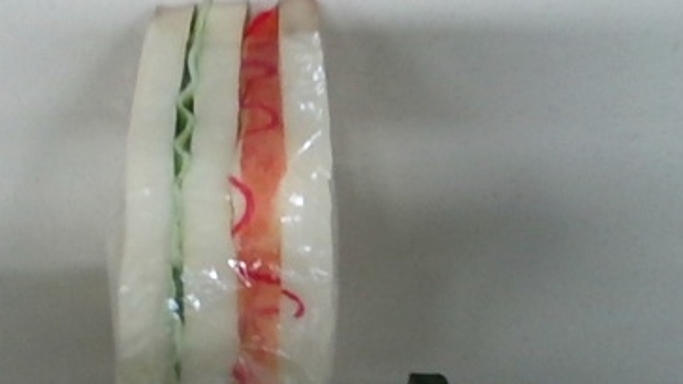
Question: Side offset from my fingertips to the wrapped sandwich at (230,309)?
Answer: Right by 0.3 in.

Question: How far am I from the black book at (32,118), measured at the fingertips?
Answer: I don't see any black book in this image.

